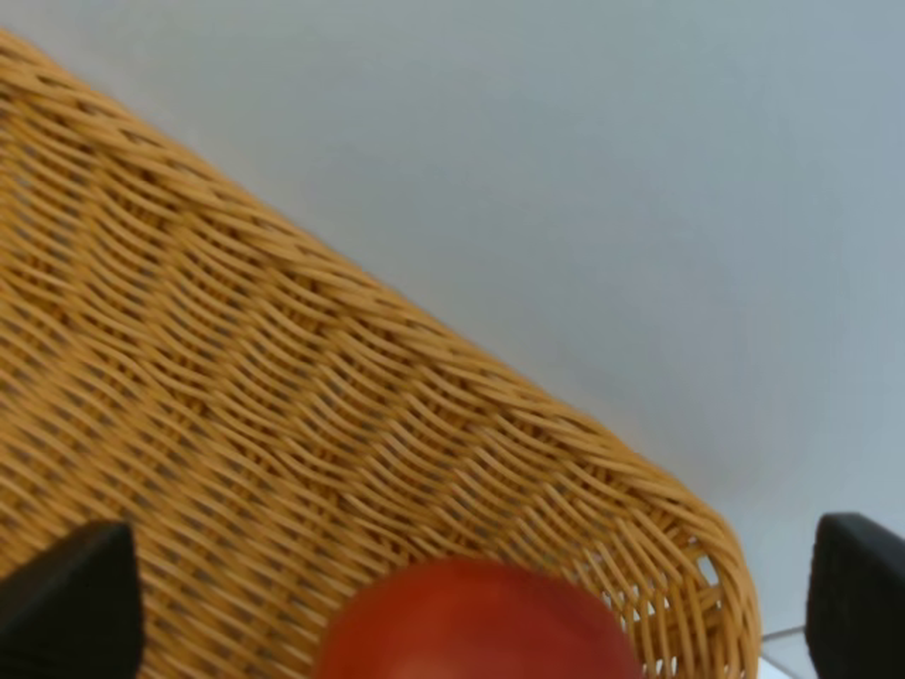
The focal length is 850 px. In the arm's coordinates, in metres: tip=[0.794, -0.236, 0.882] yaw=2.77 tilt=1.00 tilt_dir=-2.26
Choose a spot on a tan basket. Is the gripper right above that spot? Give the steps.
Tan basket: at (215, 385)
Where the gripper would land: (337, 648)
Gap right in the image: about -0.022 m
Gap up in the image: about 0.079 m
Image right, in the arm's axes = (cos(yaw), sin(yaw)) = (cos(2.77), sin(2.77)) = (-0.932, 0.363)
Image up, in the arm's axes = (-sin(yaw), cos(yaw)) = (-0.363, -0.932)
Move = gap right * image right + gap up * image up = -0.022 * (-0.932, 0.363) + 0.079 * (-0.363, -0.932) = (-0.008, -0.082) m
New position = tip + move = (0.794, -0.236) + (-0.008, -0.082) = (0.786, -0.318) m
Length of the move = sqrt((-0.008)^2 + (-0.082)^2) = 0.082 m
Lined up (within 0.02 m)? 0.082 >= 0.02, so no
